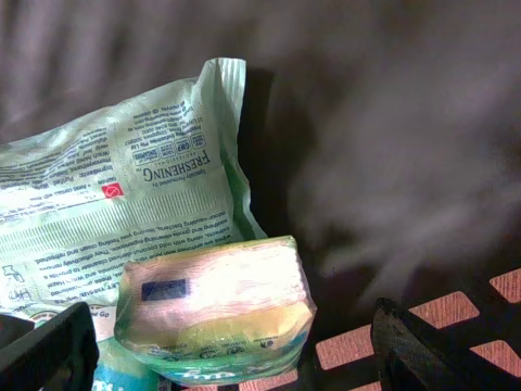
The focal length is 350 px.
[INFO] fingertip line-up move for the mint wipes packet seen at (115, 190): Left 3.4 cm, then up 2.8 cm
[INFO] the mint wipes packet seen at (115, 190) offset from the fingertips along pointing direction: 2.3 cm
